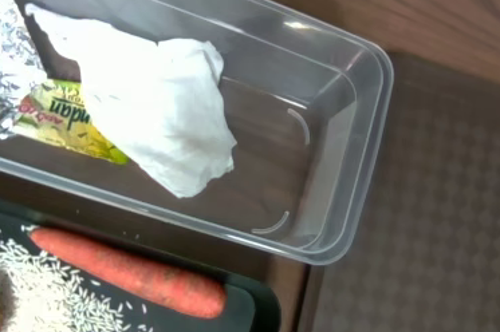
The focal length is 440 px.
Operator: Width across the carrot, please.
Robot: 2.2cm.
Operator: Guess the length of the carrot.
(1) 28.7cm
(2) 13.2cm
Robot: 2
